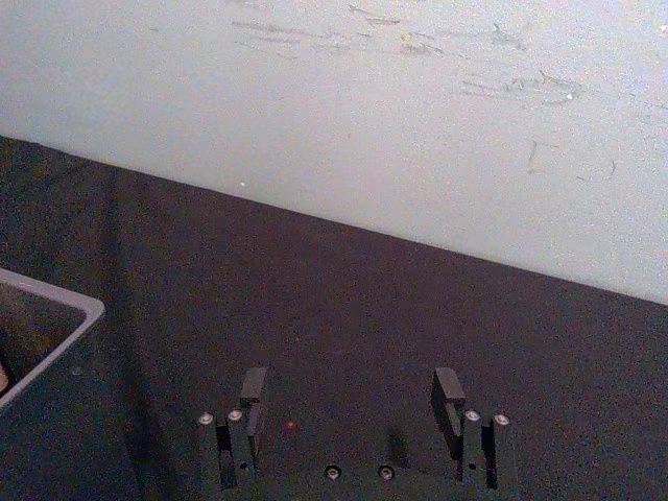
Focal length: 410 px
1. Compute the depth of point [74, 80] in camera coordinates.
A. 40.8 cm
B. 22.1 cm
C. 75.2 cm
A. 40.8 cm
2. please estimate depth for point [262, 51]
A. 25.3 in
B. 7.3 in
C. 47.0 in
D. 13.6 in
D. 13.6 in
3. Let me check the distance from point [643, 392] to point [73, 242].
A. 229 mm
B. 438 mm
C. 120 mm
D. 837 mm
B. 438 mm
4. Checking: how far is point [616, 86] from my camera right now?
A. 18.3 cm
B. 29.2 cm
B. 29.2 cm
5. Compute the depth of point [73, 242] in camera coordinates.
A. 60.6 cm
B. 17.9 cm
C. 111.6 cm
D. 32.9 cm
D. 32.9 cm
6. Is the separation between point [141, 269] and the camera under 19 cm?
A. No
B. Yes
A. No
